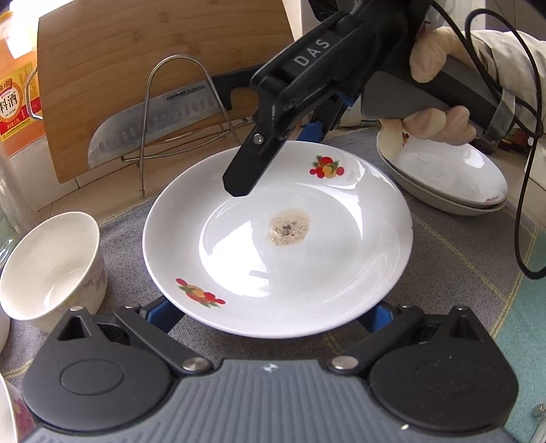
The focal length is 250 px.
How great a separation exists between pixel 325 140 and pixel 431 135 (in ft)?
0.74

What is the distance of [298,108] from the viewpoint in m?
0.11

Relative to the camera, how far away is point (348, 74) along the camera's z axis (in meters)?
0.12

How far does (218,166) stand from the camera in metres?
0.20

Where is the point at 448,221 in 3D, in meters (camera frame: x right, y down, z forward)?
(0.185, -0.006, 0.219)

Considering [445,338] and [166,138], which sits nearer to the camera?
[445,338]

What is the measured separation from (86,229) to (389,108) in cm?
24.7

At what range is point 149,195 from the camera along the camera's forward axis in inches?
10.82

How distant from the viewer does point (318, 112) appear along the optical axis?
201 millimetres

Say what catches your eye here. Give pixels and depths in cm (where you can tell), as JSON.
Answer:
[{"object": "bowl", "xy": [51, 266]}, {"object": "stained plate", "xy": [341, 259], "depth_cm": 16.0}]

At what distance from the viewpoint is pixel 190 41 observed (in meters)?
0.24

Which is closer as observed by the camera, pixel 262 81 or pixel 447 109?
pixel 262 81

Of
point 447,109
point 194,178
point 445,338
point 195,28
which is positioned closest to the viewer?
point 445,338

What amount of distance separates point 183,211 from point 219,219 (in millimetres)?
28

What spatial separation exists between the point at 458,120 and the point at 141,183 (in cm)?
31.7

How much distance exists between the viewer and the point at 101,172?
0.33 metres

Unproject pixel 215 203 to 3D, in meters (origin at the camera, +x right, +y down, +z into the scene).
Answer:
(-0.044, -0.019, 0.195)

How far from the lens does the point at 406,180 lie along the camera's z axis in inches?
8.48
